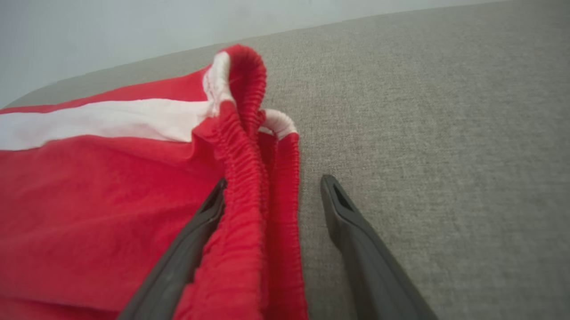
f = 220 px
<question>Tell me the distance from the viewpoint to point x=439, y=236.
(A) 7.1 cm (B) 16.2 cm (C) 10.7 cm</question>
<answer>A</answer>
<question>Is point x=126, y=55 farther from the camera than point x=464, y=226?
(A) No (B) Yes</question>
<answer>B</answer>
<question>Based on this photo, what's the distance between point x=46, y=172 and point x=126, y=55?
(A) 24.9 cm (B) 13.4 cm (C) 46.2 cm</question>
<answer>C</answer>
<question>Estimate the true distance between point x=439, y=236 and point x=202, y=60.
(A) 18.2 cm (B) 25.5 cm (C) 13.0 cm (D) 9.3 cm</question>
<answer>B</answer>
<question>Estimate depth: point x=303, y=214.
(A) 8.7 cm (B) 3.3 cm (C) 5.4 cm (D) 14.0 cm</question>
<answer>A</answer>
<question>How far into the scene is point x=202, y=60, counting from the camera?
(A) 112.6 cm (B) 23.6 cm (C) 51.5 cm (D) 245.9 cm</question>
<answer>B</answer>
